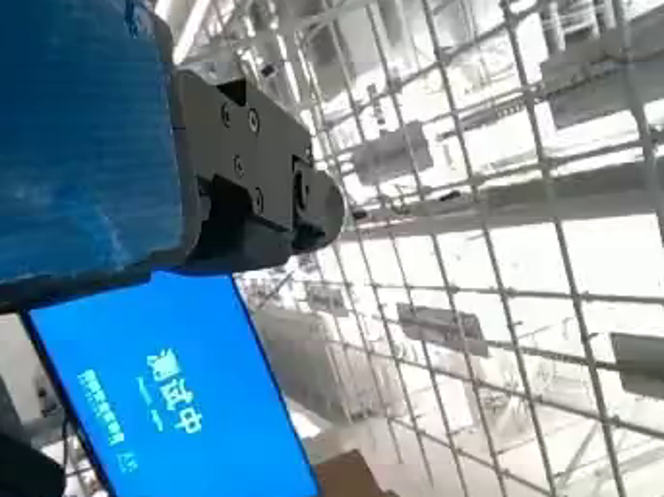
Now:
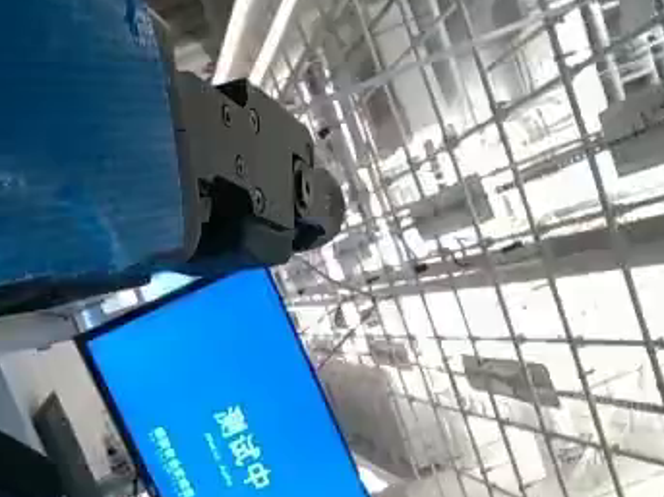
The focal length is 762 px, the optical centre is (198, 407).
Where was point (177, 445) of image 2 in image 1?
[107, 388]
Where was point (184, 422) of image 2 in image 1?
[115, 365]
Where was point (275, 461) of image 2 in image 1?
[208, 406]
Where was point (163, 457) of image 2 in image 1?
[93, 400]
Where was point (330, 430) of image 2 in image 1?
[264, 377]
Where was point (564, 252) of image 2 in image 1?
[499, 203]
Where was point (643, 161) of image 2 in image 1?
[580, 114]
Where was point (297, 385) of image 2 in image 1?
[231, 329]
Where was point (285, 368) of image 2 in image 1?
[220, 311]
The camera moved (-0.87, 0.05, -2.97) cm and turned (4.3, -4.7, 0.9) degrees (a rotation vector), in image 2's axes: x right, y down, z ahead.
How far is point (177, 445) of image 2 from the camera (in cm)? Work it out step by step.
Same point in image 1: (107, 388)
Lens distortion: small
Corrected for the turn = (107, 388) rotated by (-4.3, 4.7, -0.9) degrees = (170, 446)
Disparity in x = 170 - 177 = -7 px, too small to triangulate
Estimated depth ≈ 127.5 cm
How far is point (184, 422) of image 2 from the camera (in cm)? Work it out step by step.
Same point in image 1: (115, 365)
Lens distortion: small
Corrected for the turn = (115, 365) rotated by (-4.3, 4.7, -0.9) degrees = (178, 423)
Disparity in x = 178 - 184 = -6 px, too small to triangulate
Estimated depth ≈ 128.1 cm
